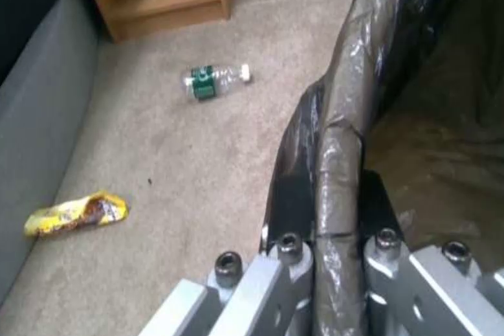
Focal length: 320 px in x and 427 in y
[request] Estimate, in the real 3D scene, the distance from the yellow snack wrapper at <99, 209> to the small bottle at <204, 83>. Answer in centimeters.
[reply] 32 centimeters
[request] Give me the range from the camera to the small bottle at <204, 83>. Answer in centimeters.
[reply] 81 centimeters
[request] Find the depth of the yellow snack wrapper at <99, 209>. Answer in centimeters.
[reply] 66 centimeters
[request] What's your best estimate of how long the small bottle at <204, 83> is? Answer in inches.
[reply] 7 inches
